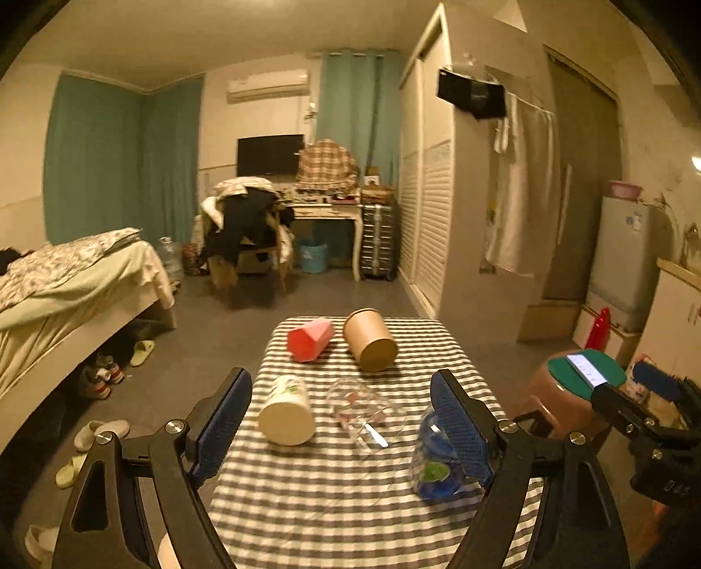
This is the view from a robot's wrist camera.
Locate the white printed cup with one point. Answer: 287,410
What's the 3D distance pixel 301,175 to pixel 198,434? Answer: ~2717 mm
Locate the checked table with one point. Answer: 333,509
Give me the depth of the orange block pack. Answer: not in frame
Pixel 492,152 or the brown paper cup, which one's closer? Answer: the brown paper cup
